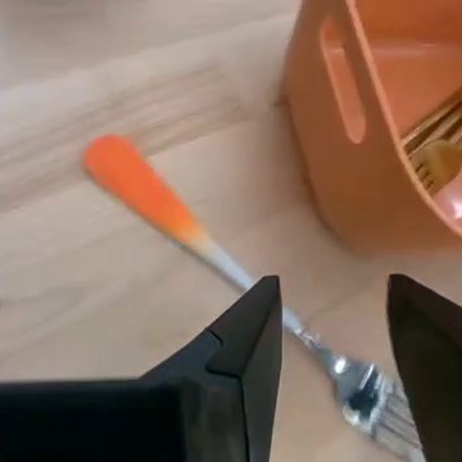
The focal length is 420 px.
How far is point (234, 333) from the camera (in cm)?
7.3
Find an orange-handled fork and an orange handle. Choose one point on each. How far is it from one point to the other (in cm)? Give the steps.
Orange-handled fork: pixel (370, 393), depth ≈ 18.6 cm
Orange handle: pixel (118, 168), depth ≈ 17.0 cm
Difference in the image plane ≈ 14.4 cm
Depth difference = 18.6 - 17.0 = 1.6 cm
Distance = √(difference in the image plane² + depth difference²) = √(14.4² + 1.6²) = 14.5 cm
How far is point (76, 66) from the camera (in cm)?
17.5
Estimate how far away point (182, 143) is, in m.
0.18
